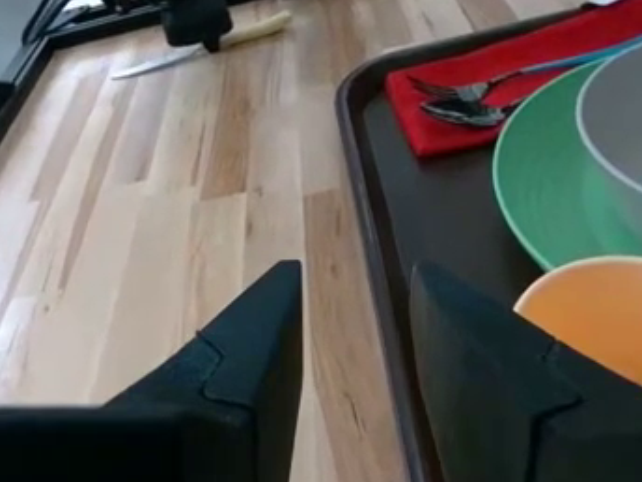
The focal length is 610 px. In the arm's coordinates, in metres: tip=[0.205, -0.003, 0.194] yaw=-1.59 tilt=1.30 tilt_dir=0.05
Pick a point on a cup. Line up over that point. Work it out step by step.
Cup: at (635, 311)
Where the gripper would land: below the image
Gap right in the image ≈ 0.091 m
Gap up in the image ≈ 0.089 m
Image right, in the arm's axes = (cos(yaw), sin(yaw)) = (cos(-1.59), sin(-1.59)) = (-0.019, -1.000)
Image up, in the arm's axes = (-sin(yaw), cos(yaw)) = (1.000, -0.019)
Move = gap right × image right + gap up × image up = 0.091 × (-0.019, -1.000) + 0.089 × (1.000, -0.019) = (0.087, -0.093) m
Target = tip + move = (0.205, -0.003) + (0.087, -0.093) = (0.292, -0.096) m
Length of the move = √(0.087² + (-0.093)²) = 0.127 m
Lined up already (within 0.02 m)? 0.127 ≥ 0.02, so no
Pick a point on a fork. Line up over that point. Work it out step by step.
Fork: at (469, 92)
Where the gripper would land: below the image
Gap right in the image ≈ 0.077 m
Gap up in the image ≈ 0.360 m
Image right, in the arm's axes = (cos(yaw), sin(yaw)) = (cos(-1.59), sin(-1.59)) = (-0.019, -1.000)
Image up, in the arm's axes = (-sin(yaw), cos(yaw)) = (1.000, -0.019)
Move = gap right × image right + gap up × image up = 0.077 × (-0.019, -1.000) + 0.360 × (1.000, -0.019) = (0.359, -0.084) m
Target = tip + move = (0.205, -0.003) + (0.359, -0.084) = (0.564, -0.087) m
Length of the move = √(0.359² + (-0.084)²) = 0.369 m
Lined up already (within 0.02 m)? 0.369 ≥ 0.02, so no
